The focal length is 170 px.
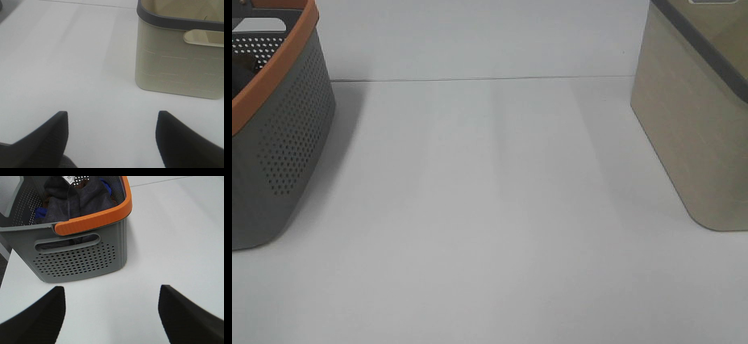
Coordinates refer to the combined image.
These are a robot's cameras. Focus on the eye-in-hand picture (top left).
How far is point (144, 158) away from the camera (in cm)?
33.4

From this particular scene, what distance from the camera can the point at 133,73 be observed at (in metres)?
0.468

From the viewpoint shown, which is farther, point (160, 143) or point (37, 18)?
point (37, 18)

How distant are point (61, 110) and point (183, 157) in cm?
35.0

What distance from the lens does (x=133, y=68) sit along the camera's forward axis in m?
0.479

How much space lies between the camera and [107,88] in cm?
43.7

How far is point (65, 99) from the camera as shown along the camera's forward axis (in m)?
0.416

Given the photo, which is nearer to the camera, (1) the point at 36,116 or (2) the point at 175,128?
(2) the point at 175,128

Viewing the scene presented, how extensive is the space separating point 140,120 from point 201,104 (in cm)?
15.1

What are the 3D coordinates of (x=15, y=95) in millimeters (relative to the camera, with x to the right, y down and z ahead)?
(-232, 41, 423)

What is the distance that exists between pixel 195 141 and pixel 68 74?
41.6cm

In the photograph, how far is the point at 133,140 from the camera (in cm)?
35.4

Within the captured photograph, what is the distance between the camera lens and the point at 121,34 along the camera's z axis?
1.882ft

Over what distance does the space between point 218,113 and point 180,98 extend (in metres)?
0.084

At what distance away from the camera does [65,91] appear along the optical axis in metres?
0.429

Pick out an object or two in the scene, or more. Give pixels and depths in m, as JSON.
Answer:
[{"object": "beige basket", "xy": [175, 66], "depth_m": 0.343}]

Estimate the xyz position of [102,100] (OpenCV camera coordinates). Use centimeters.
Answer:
(-2.2, 5.3, 41.5)

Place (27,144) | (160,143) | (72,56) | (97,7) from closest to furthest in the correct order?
1. (27,144)
2. (160,143)
3. (72,56)
4. (97,7)
